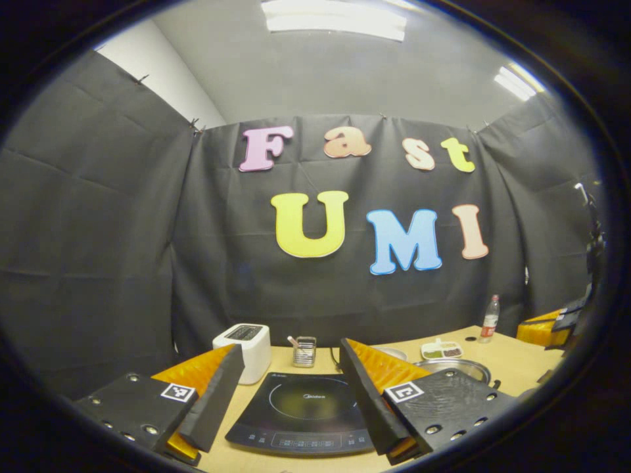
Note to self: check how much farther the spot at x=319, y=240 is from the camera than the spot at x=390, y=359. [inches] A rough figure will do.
The gap is 32 inches.
